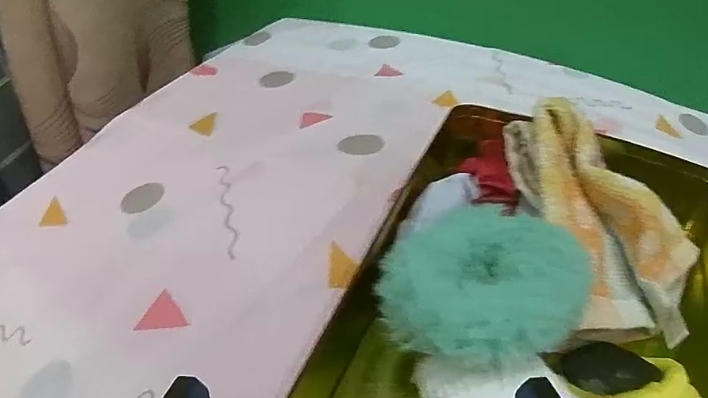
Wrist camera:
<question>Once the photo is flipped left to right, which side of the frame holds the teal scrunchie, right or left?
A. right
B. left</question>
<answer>B. left</answer>
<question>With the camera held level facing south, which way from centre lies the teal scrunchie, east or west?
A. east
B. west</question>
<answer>B. west</answer>
